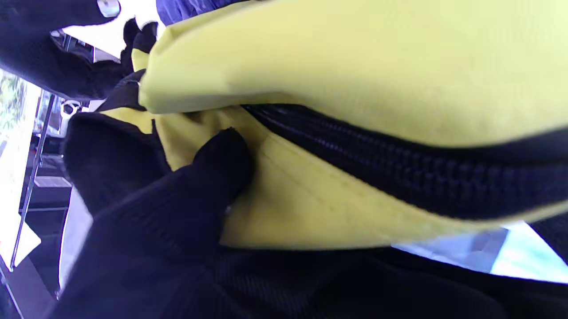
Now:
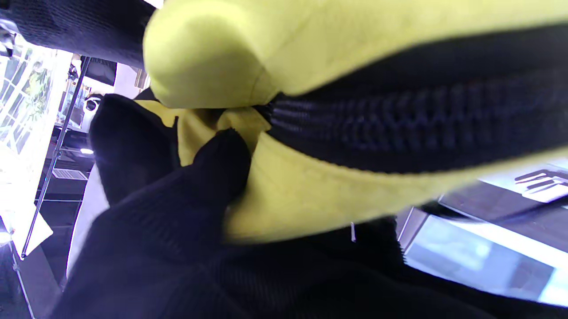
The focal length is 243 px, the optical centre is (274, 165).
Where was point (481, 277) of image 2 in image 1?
[448, 243]
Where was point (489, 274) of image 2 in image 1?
[454, 240]
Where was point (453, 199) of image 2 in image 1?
hidden
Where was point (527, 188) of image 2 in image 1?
hidden
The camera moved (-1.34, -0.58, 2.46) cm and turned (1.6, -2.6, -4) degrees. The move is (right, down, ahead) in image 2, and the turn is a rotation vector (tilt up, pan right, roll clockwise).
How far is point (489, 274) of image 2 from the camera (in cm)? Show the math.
Same point in image 1: (454, 240)
Lens distortion: small
Corrected for the turn = (454, 240) rotated by (-1.6, 2.6, 4) degrees = (467, 264)
Shift in x = 467 - 489 = -22 px
Pixels from centre = 467 - 274 = 193 px
Depth = (focal length · move right - pixels from centre · move ahead) / shift = (243 · (-1.34) - 193 · 2.46) / (-22) = (-325.62 - 474.78) / (-22) = -800.4 / (-22) = 36.4 cm
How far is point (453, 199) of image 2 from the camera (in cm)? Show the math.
Same point in image 1: hidden, so can't triangulate
Depth ≈ 39.5 cm
